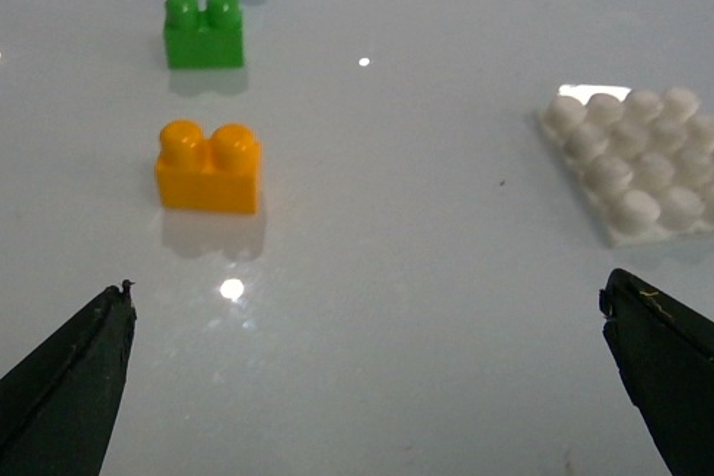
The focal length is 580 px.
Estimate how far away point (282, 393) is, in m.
0.303
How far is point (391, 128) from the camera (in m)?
0.454
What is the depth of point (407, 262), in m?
0.365
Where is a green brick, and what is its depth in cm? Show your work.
Pixel: (201, 37)
Edges: (163, 31), (240, 29)
Size in pixels = √((240 - 163)² + (31 - 29)²) = 77 px
Physical size ≈ 6.2 cm
Distance = focal length · physical size / size in pixels = 580 · 6.2 / 77 = 46.7 cm
